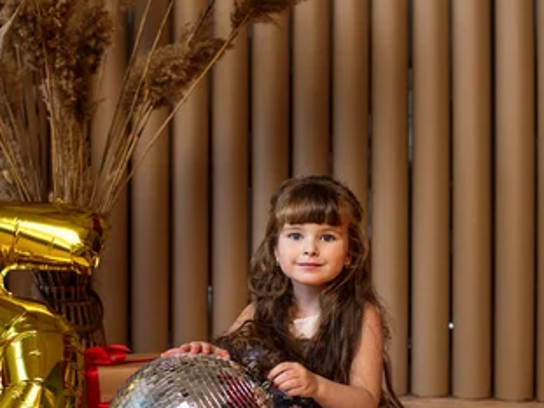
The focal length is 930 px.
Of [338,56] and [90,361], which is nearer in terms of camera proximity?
[90,361]

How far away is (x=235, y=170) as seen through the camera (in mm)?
2339

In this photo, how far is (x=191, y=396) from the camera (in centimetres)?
131

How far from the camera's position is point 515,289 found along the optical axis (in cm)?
238

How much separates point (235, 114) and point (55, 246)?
0.79 m

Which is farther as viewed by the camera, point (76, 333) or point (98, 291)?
point (98, 291)

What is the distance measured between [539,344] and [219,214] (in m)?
0.89

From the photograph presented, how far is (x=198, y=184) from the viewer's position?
2.33 m

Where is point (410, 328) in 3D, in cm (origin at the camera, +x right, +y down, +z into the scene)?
(36, 33, 244)

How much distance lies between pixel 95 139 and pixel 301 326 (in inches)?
33.8

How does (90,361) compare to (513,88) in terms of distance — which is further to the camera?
(513,88)

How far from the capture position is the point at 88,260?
1.71 meters

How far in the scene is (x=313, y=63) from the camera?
7.75 ft

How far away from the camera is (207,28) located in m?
2.11

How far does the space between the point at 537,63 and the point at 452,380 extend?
850 millimetres

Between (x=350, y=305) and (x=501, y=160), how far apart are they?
36.6 inches

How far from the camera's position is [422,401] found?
2.38 m

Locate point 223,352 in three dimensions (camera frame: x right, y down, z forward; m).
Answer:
(-0.08, 0.25, 1.55)

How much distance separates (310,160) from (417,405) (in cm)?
68

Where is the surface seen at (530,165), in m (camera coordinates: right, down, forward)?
(0.66, -0.10, 2.40)
